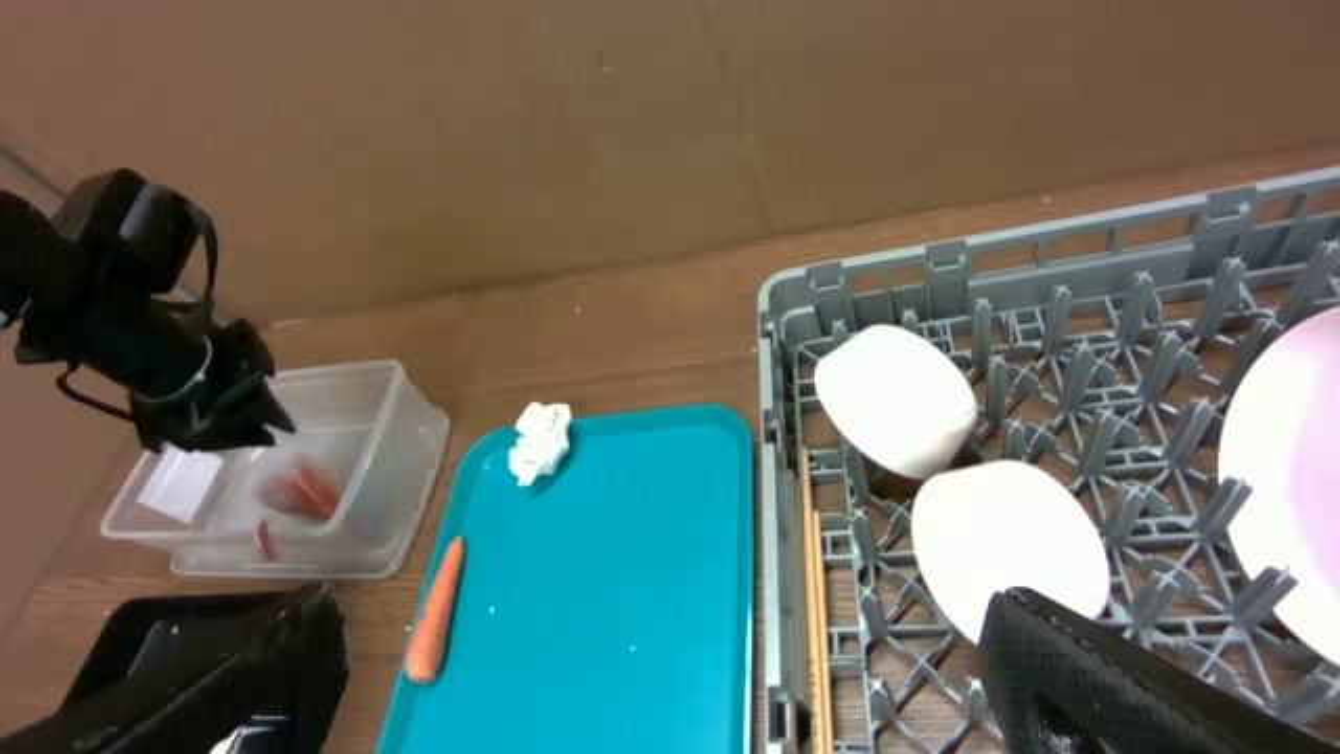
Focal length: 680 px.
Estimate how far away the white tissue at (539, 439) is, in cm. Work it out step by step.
True size ≈ 6.8 cm
Edges: (537, 475), (542, 404)
Apparent size = √((542 - 537)² + (475 - 404)²) = 71 px
Depth = focal length × true size / apparent size = 680 × 6.8 / 71 = 65.1 cm
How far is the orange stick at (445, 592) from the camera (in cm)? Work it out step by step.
True size ≈ 12.6 cm
Edges: (416, 682), (463, 539)
Apparent size = √((463 - 416)² + (682 - 539)²) = 151 px
Depth = focal length × true size / apparent size = 680 × 12.6 / 151 = 56.7 cm
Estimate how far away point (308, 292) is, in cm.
94.3
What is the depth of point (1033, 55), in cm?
55.2
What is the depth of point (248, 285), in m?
0.951
